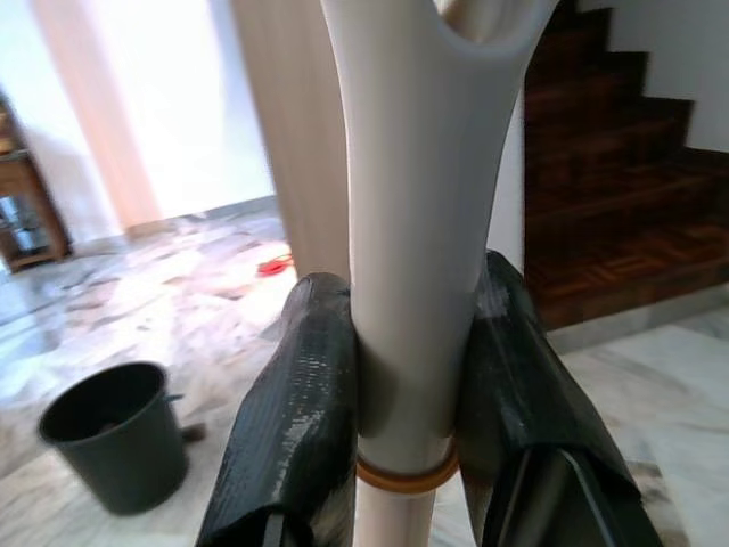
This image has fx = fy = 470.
What's the additional depth of the spot at pixel (366, 528) compared with the handle at pixel (406, 228)?
a. 7.3 cm
b. 3.7 cm
Answer: b
I want to know how far the spot at pixel (464, 351) is from the camera.
a. 7.6 cm
b. 73.8 cm
c. 16.3 cm
d. 34.6 cm
Answer: a
camera to the spot at pixel (514, 320) distance pls
a. 31.6 cm
b. 15.1 cm
c. 3.4 cm
d. 7.2 cm
Answer: d
What's the camera's distance to the spot at pixel (400, 458)?
a. 12.7 cm
b. 8.6 cm
Answer: b
How far away from the viewer does the spot at pixel (407, 423) sit?
a. 15.8 cm
b. 4.1 cm
c. 8.1 cm
Answer: c
What's the distance from my viewpoint to the spot at pixel (366, 254)?
a. 3.5 cm
b. 7.0 cm
Answer: b
What's the straight distance from the handle at pixel (406, 228) over to the spot at pixel (366, 254)?
Answer: 0.8 cm
How far away does the spot at pixel (322, 342) sit from the point where this was shot?
a. 14.0 cm
b. 6.5 cm
c. 3.1 cm
Answer: b
